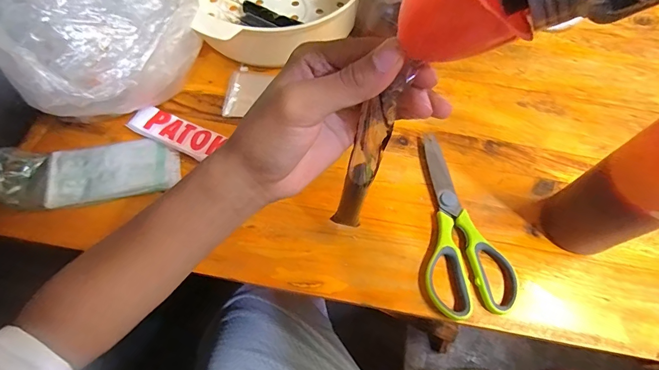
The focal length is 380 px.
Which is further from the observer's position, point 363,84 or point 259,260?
point 259,260

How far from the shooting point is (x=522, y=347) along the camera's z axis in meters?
1.00

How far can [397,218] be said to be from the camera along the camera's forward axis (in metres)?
0.41

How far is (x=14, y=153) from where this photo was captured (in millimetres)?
388

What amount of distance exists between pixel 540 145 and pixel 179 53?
1.358ft

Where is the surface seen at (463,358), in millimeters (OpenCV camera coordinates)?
(348, 451, 998)

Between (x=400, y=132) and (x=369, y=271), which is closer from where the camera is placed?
(x=369, y=271)

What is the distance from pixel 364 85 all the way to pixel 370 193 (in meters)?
0.23

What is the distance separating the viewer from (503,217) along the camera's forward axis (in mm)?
409

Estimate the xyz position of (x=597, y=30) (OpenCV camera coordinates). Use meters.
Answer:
(0.374, -0.215, 0.535)

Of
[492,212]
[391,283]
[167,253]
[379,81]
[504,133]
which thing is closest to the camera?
[379,81]

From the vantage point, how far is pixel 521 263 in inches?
15.42

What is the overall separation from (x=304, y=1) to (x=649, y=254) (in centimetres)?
51.8

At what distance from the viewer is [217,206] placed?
24.1 centimetres

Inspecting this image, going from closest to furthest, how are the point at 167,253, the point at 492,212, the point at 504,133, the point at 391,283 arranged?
the point at 167,253 < the point at 391,283 < the point at 492,212 < the point at 504,133

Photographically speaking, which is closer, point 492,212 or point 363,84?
point 363,84

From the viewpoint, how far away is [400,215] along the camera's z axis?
40.7 cm

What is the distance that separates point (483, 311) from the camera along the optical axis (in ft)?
1.20

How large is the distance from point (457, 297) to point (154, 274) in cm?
26.8

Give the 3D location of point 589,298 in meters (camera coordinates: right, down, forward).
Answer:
(0.256, 0.112, 0.378)

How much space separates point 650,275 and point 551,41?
314 mm

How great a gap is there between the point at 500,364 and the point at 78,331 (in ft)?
3.41

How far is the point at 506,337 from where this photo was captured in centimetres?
102.0
